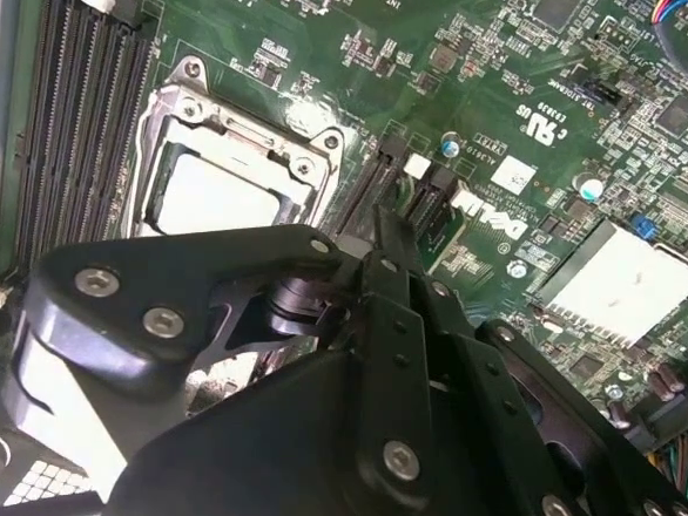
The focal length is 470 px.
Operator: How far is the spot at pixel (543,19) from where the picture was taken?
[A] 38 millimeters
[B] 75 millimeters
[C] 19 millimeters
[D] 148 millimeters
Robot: D
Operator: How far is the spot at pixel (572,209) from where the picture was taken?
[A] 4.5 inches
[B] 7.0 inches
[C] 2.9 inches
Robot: B
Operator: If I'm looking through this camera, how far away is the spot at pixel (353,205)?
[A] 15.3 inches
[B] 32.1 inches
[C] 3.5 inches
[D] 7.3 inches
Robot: D
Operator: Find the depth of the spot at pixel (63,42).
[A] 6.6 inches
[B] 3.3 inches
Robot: A
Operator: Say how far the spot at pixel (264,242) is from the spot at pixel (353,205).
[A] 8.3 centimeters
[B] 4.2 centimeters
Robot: A
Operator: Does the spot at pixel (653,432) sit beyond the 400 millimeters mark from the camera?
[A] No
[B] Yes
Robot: A
